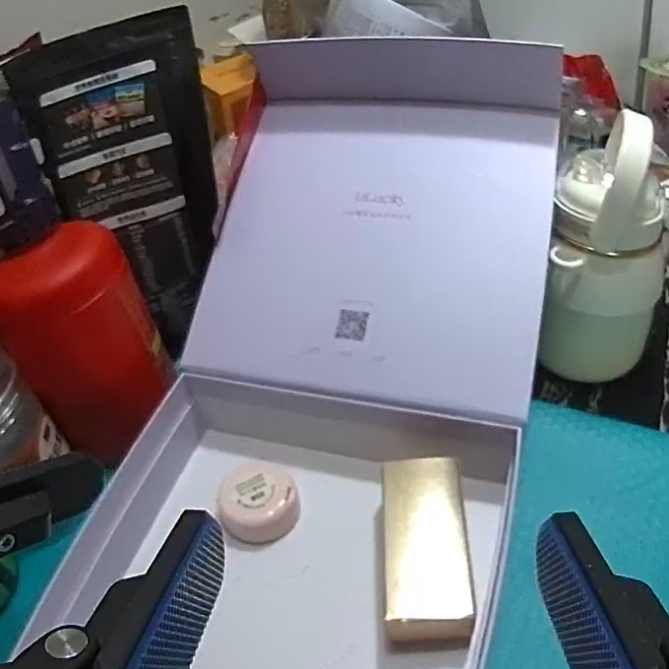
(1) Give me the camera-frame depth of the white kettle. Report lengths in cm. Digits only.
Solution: 33.3
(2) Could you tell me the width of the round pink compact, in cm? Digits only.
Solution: 5.0
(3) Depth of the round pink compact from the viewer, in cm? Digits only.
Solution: 34.7
